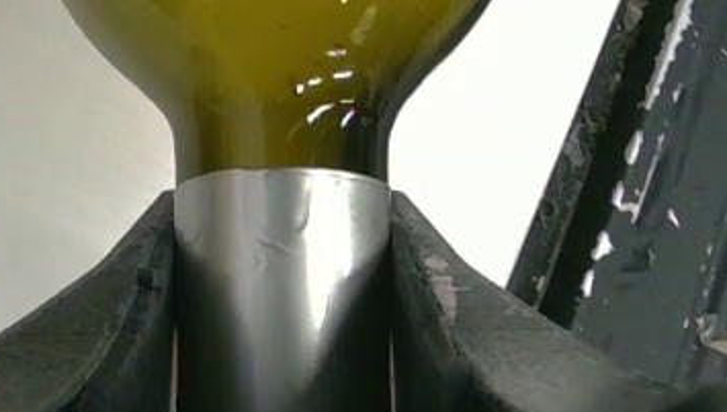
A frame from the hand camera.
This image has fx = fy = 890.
greater camera distance (point (1, 111), point (420, 19)) - point (1, 111)
camera-to-point (398, 50) distance - 113 mm
nearer of point (33, 132) and point (111, 337) - point (111, 337)
point (33, 136) distance from lens - 211 mm
measured distance point (33, 136) to point (111, 337) - 138 mm
camera depth of point (82, 183) - 215 mm
